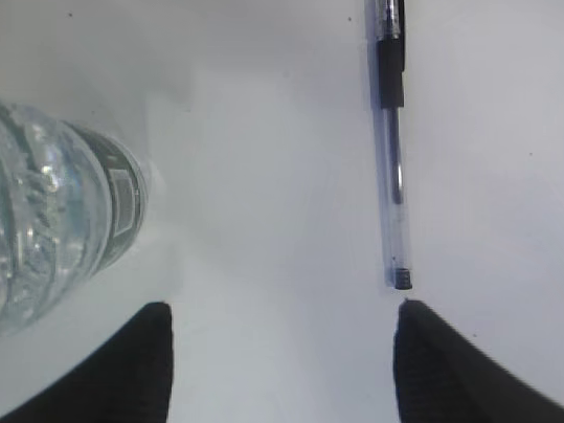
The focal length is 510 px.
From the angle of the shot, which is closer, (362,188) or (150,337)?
(150,337)

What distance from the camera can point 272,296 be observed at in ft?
0.779

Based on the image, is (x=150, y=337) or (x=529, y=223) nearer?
(x=150, y=337)

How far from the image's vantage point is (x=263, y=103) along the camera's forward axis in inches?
9.14

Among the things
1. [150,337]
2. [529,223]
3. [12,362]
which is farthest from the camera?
[529,223]

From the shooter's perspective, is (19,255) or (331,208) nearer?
(19,255)

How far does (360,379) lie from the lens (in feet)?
0.803

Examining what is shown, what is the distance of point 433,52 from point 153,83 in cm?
12.9

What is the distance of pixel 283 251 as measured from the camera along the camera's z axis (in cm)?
23.7

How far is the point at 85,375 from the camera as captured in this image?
0.086 metres

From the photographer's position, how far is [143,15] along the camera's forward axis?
0.224 metres

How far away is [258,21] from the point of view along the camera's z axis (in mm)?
230

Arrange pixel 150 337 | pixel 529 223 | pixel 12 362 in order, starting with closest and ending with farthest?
pixel 150 337
pixel 12 362
pixel 529 223

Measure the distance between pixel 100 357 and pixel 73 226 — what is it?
1.72 inches

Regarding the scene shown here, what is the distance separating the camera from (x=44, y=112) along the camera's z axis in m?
0.220

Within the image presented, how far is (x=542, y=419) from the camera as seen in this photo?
74 millimetres

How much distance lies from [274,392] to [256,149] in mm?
112

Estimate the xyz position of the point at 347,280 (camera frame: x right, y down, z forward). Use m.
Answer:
(0.031, 0.032, 0.241)

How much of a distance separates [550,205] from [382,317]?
0.098m

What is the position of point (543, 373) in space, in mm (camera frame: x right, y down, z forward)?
(127, 79, 256)

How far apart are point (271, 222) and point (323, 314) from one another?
5.0 cm

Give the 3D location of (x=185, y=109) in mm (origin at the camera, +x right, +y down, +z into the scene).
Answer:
(-43, -46, 228)

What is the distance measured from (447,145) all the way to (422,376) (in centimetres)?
16.3
